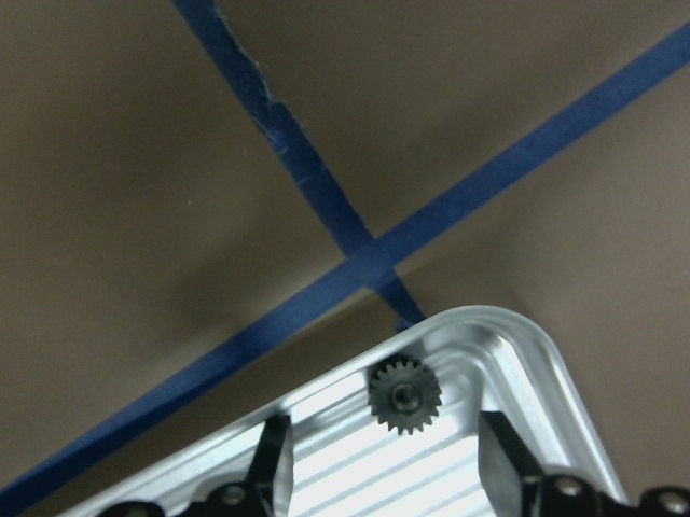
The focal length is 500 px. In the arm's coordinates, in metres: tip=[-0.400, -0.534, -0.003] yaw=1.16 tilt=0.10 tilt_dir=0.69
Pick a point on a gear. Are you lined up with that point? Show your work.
Gear: at (403, 387)
Going straight down, the gripper lands at: (381, 431)
Error right in the picture ≈ 0.006 m
Error up in the picture ≈ 0.020 m
Picture right, in the arm's axes = (cos(yaw), sin(yaw)) = (cos(1.16), sin(1.16)) = (0.399, 0.917)
Picture up, in the arm's axes = (-sin(yaw), cos(yaw)) = (-0.917, 0.399)
Move = error right × picture right + error up × picture up = 0.006 × (0.399, 0.917) + 0.020 × (-0.917, 0.399) = (-0.016, 0.013) m
Goal = tip + move = (-0.400, -0.534) + (-0.016, 0.013) = (-0.416, -0.521) m
Length of the move = √((-0.016)² + 0.013²) = 0.021 m
Lined up (within 0.02 m)? 0.021 ≥ 0.02, so no
